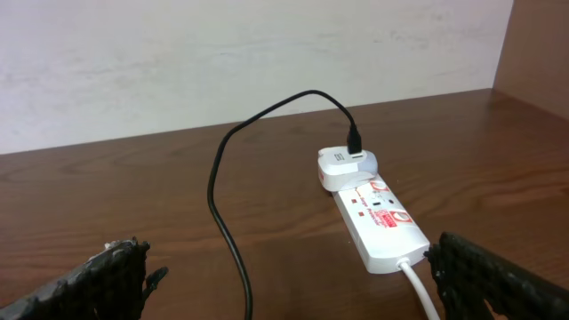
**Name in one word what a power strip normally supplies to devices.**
Electricity

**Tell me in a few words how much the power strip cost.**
Can't tell from the photo.

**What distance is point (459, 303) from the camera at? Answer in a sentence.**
The image puts point (459, 303) at a depth of 3.1 inches.

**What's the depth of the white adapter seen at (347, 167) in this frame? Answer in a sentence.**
The white adapter seen at (347, 167) has a depth from the camera of 13.1 inches.

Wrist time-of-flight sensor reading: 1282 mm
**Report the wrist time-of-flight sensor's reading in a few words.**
1282 mm

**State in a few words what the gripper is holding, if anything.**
It isn't holding anything.

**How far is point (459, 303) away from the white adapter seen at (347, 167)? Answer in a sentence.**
Between point (459, 303) and the white adapter seen at (347, 167), the distance is 10.2 inches.

